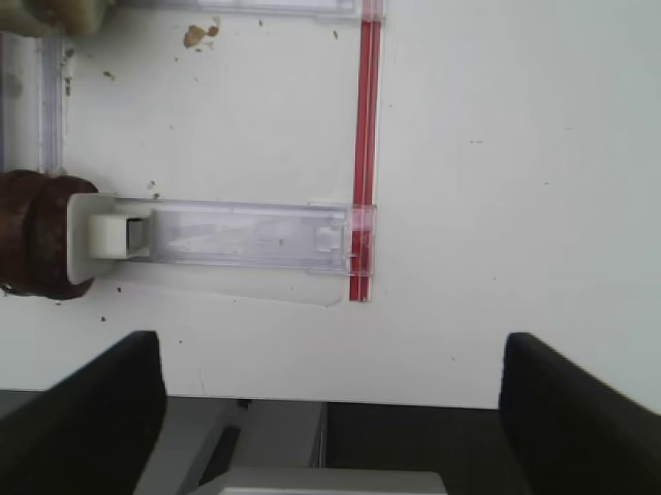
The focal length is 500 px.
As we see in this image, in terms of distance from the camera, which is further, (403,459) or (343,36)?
(403,459)

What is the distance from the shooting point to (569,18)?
0.867 feet

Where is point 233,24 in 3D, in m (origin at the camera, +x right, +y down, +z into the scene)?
(-0.051, -0.108, 0.262)

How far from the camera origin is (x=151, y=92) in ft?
0.870

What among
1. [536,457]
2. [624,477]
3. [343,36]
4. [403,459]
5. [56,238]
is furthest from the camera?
[403,459]

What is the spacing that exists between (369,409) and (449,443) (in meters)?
0.144

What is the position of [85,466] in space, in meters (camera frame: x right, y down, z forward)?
(-0.042, 0.040, 0.086)

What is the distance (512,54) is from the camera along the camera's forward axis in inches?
10.47

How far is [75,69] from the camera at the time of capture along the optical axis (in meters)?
0.264

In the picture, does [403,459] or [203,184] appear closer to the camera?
[203,184]

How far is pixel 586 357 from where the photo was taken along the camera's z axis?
28.2cm

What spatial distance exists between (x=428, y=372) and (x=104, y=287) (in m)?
0.183

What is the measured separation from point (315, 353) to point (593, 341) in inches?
6.06

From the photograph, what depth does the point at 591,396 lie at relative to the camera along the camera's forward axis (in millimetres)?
87

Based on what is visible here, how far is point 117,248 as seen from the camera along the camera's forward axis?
230 mm

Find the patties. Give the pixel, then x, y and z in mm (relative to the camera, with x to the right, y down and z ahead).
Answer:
(36, 249), at (-121, 7, 208)

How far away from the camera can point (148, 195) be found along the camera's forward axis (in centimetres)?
27.0

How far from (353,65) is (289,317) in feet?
0.458
